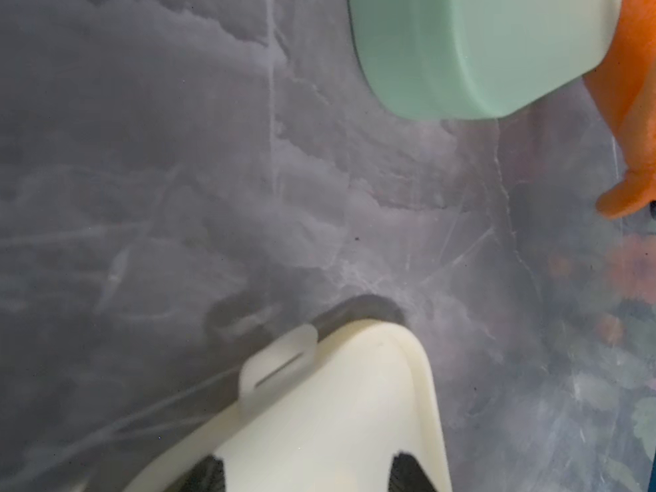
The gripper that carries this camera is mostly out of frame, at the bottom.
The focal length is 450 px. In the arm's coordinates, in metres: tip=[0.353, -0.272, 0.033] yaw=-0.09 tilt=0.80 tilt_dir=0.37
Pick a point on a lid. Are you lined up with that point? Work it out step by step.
Lid: pixel (345, 397)
Spot straight below the gripper: (269, 439)
Gap right in the picture ≈ 0.026 m
Gap up in the picture ≈ 0.001 m
Picture right, in the arm's axes = (cos(yaw), sin(yaw)) = (cos(-0.09), sin(-0.09)) = (0.996, -0.090)
Picture up, in the arm's axes = (-sin(yaw), cos(yaw)) = (0.090, 0.996)
Move = gap right × picture right + gap up × picture up = 0.026 × (0.996, -0.090) + 0.001 × (0.090, 0.996) = (0.026, -0.001) m
Target = tip + move = (0.353, -0.272) + (0.026, -0.001) = (0.379, -0.273) m
Length of the move = √(0.026² + (-0.001)²) = 0.026 m
Lined up (within 0.02 m)? 0.026 ≥ 0.02, so no
